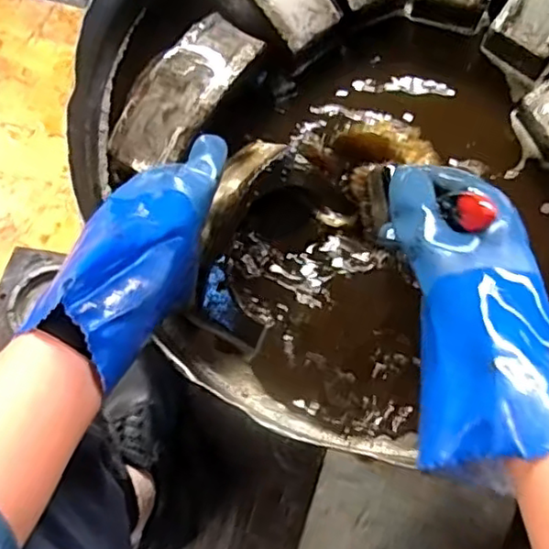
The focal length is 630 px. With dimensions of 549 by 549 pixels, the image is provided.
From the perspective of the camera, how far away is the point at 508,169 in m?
0.56

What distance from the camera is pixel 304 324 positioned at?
1.789ft

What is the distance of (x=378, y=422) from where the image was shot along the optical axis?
1.744ft

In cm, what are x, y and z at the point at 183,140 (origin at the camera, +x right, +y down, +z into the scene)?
(-7.4, -11.0, 51.7)

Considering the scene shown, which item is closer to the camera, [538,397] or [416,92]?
[538,397]

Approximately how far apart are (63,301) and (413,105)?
1.210 feet

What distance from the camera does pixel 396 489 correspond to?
2.660ft

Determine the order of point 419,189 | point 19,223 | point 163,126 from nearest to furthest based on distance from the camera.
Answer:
1. point 419,189
2. point 163,126
3. point 19,223

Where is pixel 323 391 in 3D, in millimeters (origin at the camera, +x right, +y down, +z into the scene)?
(42, 98, 536)

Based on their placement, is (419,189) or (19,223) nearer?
(419,189)

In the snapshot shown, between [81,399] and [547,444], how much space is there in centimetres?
26.2

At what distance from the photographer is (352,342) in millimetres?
544

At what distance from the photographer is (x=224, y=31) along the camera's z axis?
546 millimetres

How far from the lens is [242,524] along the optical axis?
838 millimetres

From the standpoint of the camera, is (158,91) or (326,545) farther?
(326,545)

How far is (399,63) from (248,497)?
1.872ft

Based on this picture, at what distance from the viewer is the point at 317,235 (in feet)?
1.85

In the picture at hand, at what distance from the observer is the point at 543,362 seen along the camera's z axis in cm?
36.5

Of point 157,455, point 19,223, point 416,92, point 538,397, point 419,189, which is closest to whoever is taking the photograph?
point 538,397

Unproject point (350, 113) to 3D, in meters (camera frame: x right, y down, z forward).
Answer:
(0.071, -0.151, 0.581)

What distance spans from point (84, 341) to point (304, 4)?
35.7cm

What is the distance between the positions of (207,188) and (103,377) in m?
0.15

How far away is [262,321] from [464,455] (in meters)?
0.22
